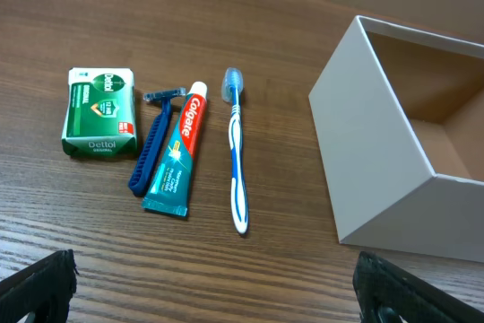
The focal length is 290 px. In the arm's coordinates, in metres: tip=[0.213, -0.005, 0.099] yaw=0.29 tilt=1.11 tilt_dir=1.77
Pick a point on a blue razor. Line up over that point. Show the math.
Blue razor: pixel (139, 182)
Going straight down, the gripper lands at: (179, 321)
Offset right in the picture ≈ -0.041 m
Offset up in the picture ≈ 0.094 m
Picture right, in the arm's axes = (cos(yaw), sin(yaw)) = (cos(0.29), sin(0.29)) = (0.958, 0.286)
Picture up, in the arm's axes = (-sin(yaw), cos(yaw)) = (-0.286, 0.958)
Move = offset right * picture right + offset up * picture up = -0.041 * (0.958, 0.286) + 0.094 * (-0.286, 0.958) = (-0.066, 0.078) m
Goal = tip + move = (0.213, -0.005) + (-0.066, 0.078) = (0.147, 0.073) m
Distance to move = sqrt((-0.066)^2 + 0.078^2) = 0.102 m
Lined up to begin with (within 0.02 m)? 0.102 >= 0.02, so no
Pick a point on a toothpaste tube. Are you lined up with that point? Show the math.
Toothpaste tube: pixel (165, 200)
Going straight down, the gripper lands at: (179, 321)
Offset right in the picture ≈ -0.019 m
Offset up in the picture ≈ 0.081 m
Picture right, in the arm's axes = (cos(yaw), sin(yaw)) = (cos(0.29), sin(0.29)) = (0.958, 0.286)
Picture up, in the arm's axes = (-sin(yaw), cos(yaw)) = (-0.286, 0.958)
Move = offset right * picture right + offset up * picture up = -0.019 * (0.958, 0.286) + 0.081 * (-0.286, 0.958) = (-0.041, 0.072) m
Goal = tip + move = (0.213, -0.005) + (-0.041, 0.072) = (0.172, 0.067) m
Distance to move = sqrt((-0.041)^2 + 0.072^2) = 0.083 m
Lined up (within 0.02 m)? 0.083 >= 0.02, so no
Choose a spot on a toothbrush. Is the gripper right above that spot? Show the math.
Toothbrush: pixel (232, 83)
Going straight down, the gripper lands at: (179, 321)
Offset right in the picture ≈ 0.034 m
Offset up in the picture ≈ 0.218 m
Picture right, in the arm's axes = (cos(yaw), sin(yaw)) = (cos(0.29), sin(0.29)) = (0.958, 0.286)
Picture up, in the arm's axes = (-sin(yaw), cos(yaw)) = (-0.286, 0.958)
Move = offset right * picture right + offset up * picture up = 0.034 * (0.958, 0.286) + 0.218 * (-0.286, 0.958) = (-0.030, 0.219) m
Goal = tip + move = (0.213, -0.005) + (-0.030, 0.219) = (0.183, 0.214) m
Distance to move = sqrt((-0.030)^2 + 0.219^2) = 0.221 m
Lined up (within 0.02 m)? 0.221 >= 0.02, so no
